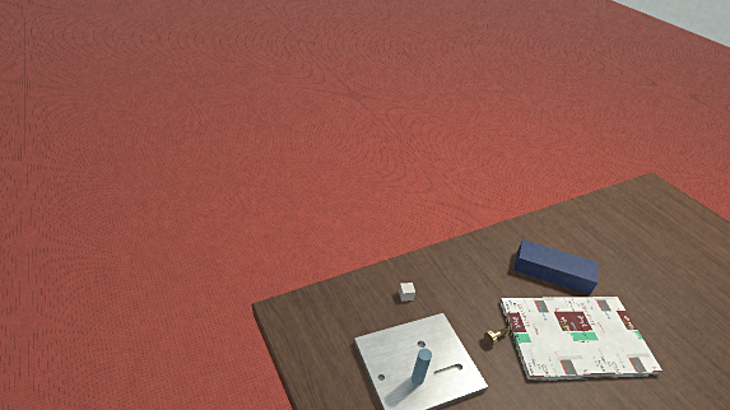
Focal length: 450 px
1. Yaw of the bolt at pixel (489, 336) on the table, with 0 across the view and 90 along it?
28 degrees
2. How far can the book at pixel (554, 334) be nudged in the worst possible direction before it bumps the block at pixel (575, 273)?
0.4 inches
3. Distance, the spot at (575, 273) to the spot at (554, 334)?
4.5 inches
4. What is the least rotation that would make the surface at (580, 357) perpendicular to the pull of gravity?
0 degrees
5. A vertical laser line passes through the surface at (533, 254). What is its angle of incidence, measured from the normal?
1 degree
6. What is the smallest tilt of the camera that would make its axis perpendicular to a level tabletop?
51 degrees
